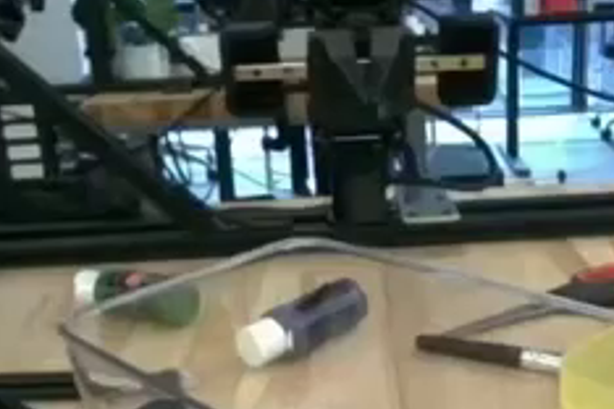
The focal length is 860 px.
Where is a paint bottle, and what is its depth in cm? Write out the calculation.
Location: (313, 318)
Edges: (240, 356), (362, 295)
Apparent size = √((362 − 240)² + (356 − 295)²) = 136 px
True size ≈ 9.4 cm
Depth = focal length × true size / apparent size = 860 × 9.4 / 136 = 59.4 cm
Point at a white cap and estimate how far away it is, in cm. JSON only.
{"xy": [261, 342], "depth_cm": 53.9}
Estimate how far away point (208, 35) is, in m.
1.815
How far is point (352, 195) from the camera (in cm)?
74.1
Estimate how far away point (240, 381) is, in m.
0.531
